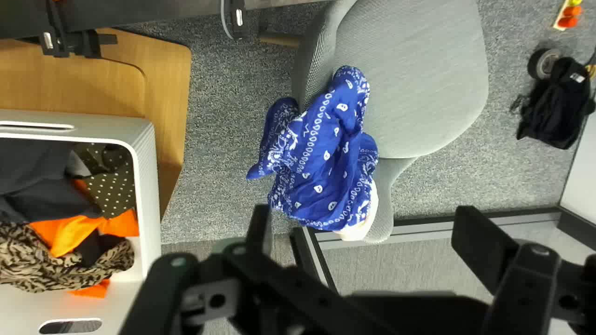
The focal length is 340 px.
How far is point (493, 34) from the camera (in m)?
1.251
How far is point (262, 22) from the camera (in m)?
1.197
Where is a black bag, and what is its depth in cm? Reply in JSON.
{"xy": [561, 103], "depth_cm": 130.4}
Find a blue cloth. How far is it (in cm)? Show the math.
Position in the image: (319, 152)
Endpoints: (303, 224), (324, 93)
Apparent span = sqrt((324 - 303)^2 + (224 - 93)^2) = 133 px
Real span ≈ 21.0 cm
Depth = focal length * real span / apparent span = 340 * 21.0 / 133 = 53.7 cm
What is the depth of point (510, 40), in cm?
126.7
